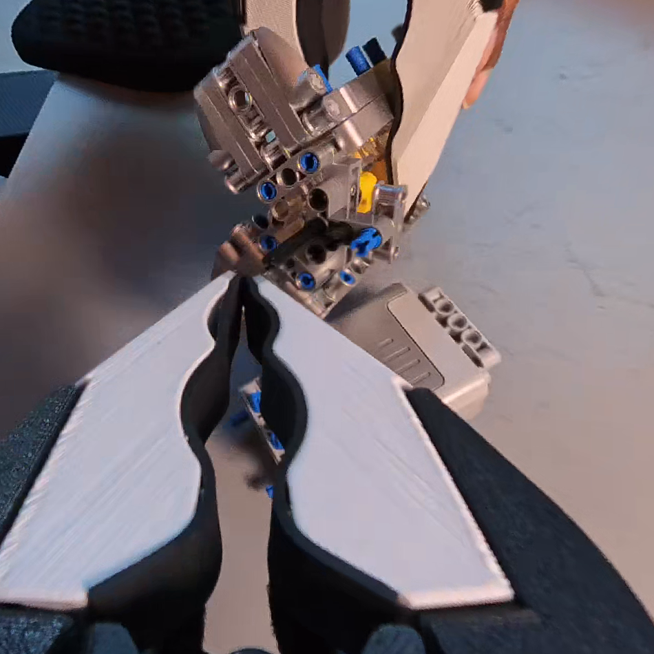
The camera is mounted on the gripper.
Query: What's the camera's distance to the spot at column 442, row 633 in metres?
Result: about 0.062 meters
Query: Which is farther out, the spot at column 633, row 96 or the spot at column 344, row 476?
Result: the spot at column 633, row 96
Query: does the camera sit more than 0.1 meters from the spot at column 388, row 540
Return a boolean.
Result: false
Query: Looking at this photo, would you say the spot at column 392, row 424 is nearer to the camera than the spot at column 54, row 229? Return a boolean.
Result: true
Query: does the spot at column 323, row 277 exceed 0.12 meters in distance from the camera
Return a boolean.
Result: true
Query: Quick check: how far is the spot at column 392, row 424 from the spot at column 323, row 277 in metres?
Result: about 0.102 meters
